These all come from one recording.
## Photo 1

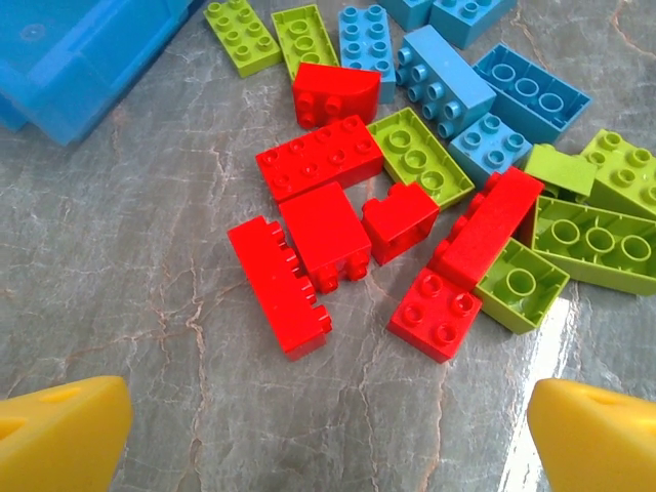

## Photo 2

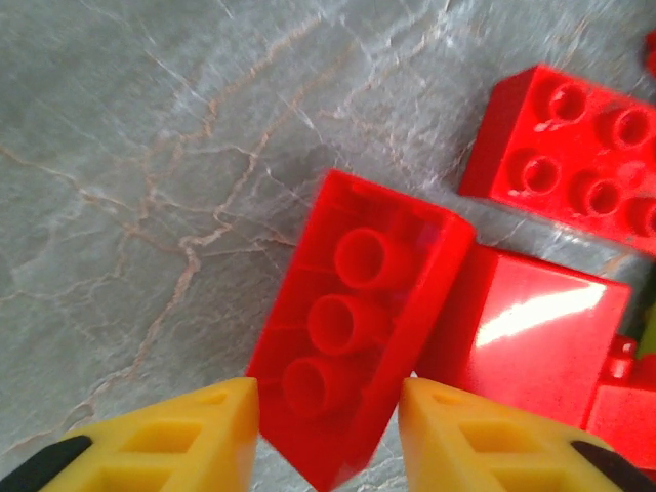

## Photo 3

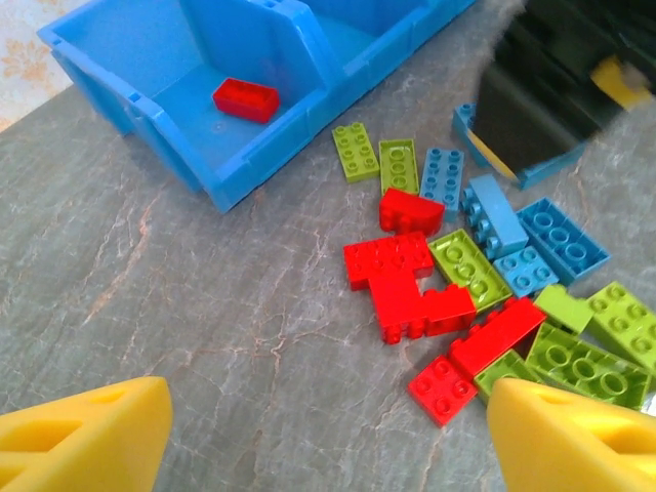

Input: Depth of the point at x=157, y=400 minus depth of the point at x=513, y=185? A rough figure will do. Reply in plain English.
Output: Just about -26 cm.
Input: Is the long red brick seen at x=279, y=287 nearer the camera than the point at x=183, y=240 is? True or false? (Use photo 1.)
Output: true
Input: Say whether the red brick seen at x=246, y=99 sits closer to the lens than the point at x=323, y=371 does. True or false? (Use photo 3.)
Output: false
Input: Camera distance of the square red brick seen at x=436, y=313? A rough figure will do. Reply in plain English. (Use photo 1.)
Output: Maybe 18 cm.
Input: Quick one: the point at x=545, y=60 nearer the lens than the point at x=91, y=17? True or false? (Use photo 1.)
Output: false
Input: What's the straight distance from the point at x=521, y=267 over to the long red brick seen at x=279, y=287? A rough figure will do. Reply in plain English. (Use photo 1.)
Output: My estimate is 12 cm.
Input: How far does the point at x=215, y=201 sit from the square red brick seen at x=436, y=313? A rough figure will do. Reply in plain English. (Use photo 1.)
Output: Just about 14 cm.
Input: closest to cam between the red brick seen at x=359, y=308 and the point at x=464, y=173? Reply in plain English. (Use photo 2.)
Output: That's the red brick seen at x=359, y=308.
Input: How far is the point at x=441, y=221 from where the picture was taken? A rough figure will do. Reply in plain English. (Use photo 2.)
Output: I'd say 8 cm.
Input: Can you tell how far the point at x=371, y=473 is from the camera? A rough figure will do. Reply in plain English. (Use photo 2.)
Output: Maybe 12 cm.
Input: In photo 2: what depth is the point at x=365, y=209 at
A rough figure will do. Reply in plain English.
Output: Its depth is about 9 cm.
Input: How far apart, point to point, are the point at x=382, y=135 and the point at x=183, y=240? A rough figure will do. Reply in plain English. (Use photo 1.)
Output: Somewhere around 13 cm.
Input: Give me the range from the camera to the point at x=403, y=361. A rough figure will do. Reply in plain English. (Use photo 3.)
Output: Depth: 28 cm.
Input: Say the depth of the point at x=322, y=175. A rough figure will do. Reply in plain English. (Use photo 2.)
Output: 11 cm or so.
